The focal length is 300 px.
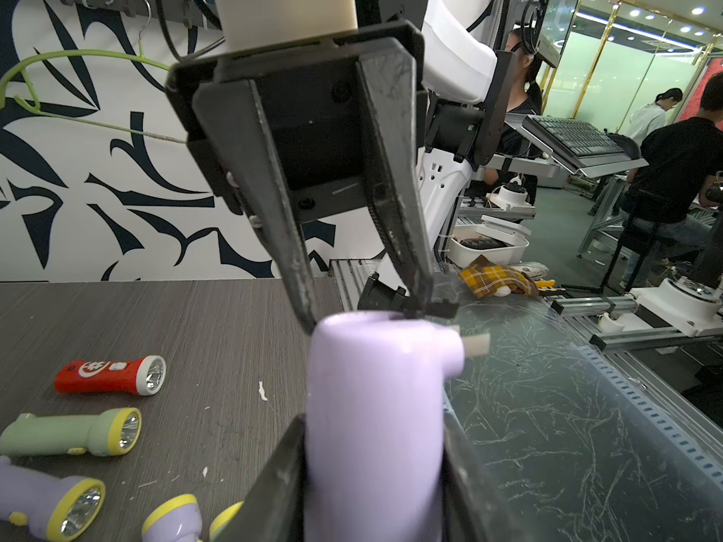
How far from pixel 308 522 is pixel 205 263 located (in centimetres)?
73.2

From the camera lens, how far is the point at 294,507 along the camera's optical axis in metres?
0.074

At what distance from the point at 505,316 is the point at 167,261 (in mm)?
769

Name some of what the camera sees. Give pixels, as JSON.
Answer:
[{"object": "ceiling lamps", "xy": [687, 29]}, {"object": "purple flashlight", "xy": [377, 422]}]

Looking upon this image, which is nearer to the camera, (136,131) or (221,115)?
(221,115)

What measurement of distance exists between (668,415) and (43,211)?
1175 mm

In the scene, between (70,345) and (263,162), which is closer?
(263,162)

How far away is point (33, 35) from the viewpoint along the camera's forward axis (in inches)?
18.13

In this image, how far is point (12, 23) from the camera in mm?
450

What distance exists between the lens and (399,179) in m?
0.091

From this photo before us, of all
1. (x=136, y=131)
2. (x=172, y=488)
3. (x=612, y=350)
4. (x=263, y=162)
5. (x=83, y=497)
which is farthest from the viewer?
(x=612, y=350)

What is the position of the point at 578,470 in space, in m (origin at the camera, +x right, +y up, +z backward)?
(0.300, -0.258, -0.422)

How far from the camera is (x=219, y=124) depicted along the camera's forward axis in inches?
3.91

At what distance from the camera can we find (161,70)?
51.9 cm

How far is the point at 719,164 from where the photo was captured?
65.64 inches

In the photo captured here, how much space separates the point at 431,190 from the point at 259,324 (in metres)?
0.383

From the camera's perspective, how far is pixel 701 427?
0.502 meters

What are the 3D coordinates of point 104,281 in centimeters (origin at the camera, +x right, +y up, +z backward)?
(-50.7, -1.8, -61.1)
